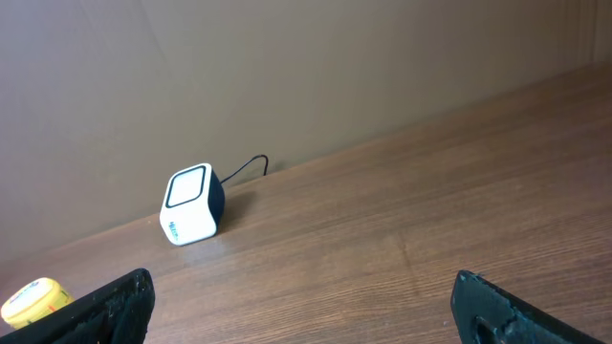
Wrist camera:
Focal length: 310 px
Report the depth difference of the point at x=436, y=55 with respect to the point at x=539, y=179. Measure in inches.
8.0 inches.
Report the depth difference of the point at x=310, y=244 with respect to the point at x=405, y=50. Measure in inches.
-6.0 inches.
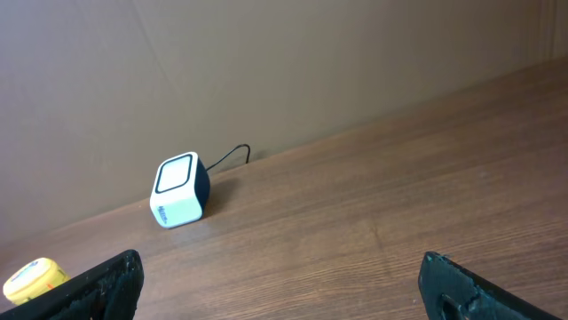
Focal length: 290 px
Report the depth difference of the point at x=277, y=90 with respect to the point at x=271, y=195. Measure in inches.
3.9 inches.
